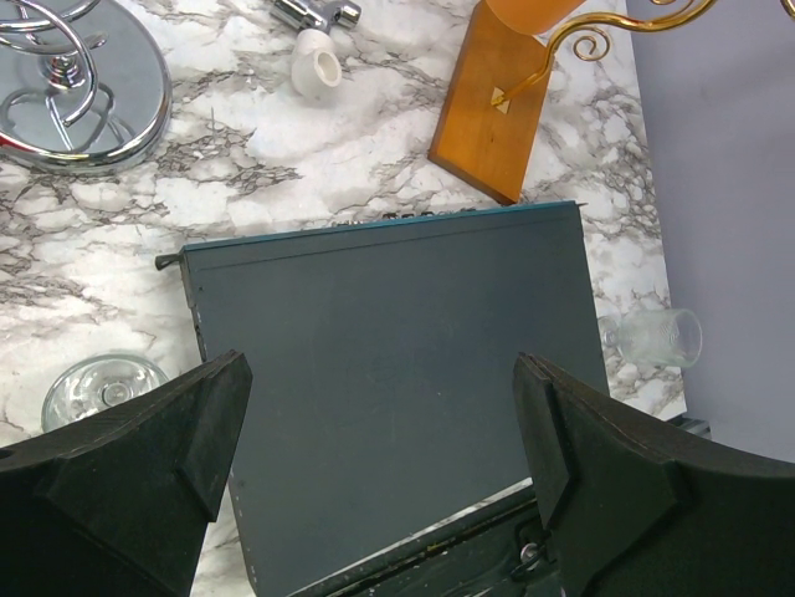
The horizontal offset in the image from the tool tip to the thin gold stem at <591, 21> is 18 cm to the right.
Measured from the camera, the thin gold stem at <591, 21> is 43 cm away.
